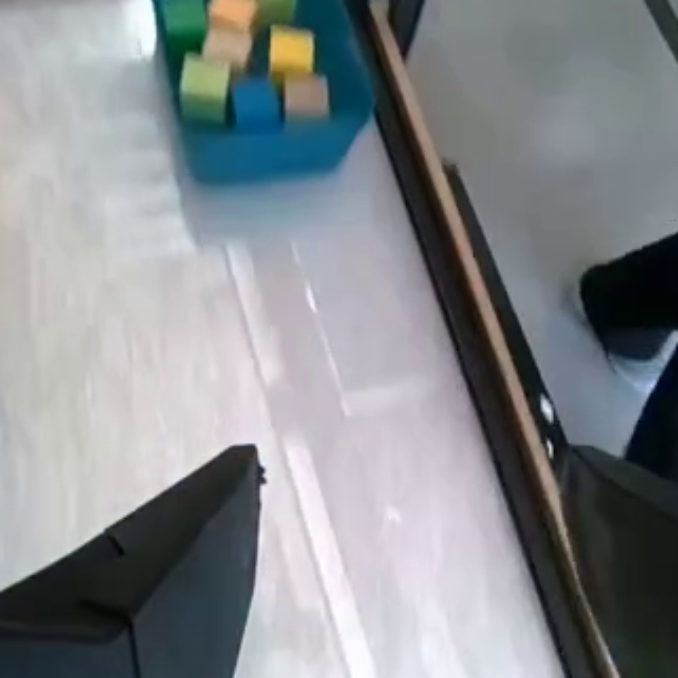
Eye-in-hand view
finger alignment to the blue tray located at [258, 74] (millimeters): 65 to the left, 78 up
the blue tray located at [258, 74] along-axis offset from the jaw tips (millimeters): 429
